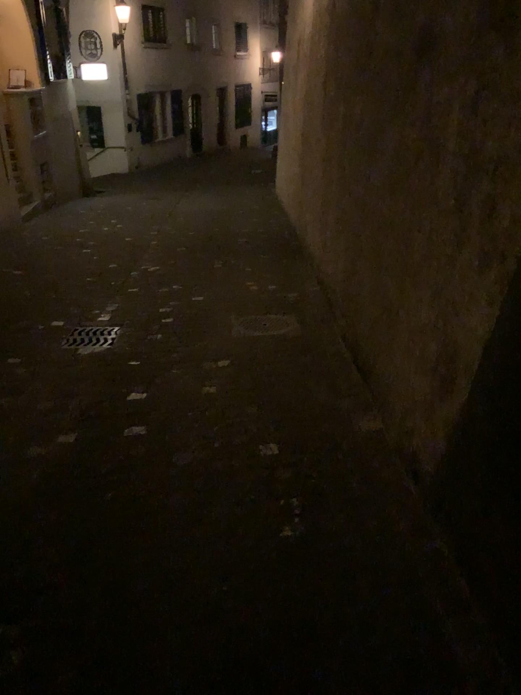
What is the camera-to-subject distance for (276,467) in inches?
97.6

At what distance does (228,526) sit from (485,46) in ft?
5.84

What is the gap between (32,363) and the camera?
379cm

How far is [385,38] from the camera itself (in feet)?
9.55

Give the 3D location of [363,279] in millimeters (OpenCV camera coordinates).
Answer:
(601, -347, 3307)

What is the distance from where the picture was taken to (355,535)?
6.69 ft

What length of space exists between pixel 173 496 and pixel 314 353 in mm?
1788

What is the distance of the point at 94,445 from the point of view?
2.73 meters

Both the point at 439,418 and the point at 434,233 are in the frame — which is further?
the point at 434,233

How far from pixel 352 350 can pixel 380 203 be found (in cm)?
104

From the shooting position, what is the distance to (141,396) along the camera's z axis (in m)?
3.24

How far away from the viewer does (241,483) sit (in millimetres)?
2371

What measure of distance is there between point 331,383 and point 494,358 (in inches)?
70.6

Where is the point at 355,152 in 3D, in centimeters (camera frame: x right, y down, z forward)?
(61, -119, 365)

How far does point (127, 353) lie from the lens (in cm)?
394

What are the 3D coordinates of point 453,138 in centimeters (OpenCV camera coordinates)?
(65, -67, 192)

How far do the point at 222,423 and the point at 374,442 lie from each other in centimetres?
76

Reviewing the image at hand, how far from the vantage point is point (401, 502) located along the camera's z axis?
2.18 metres

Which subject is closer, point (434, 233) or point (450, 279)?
point (450, 279)

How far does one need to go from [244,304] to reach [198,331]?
76 centimetres
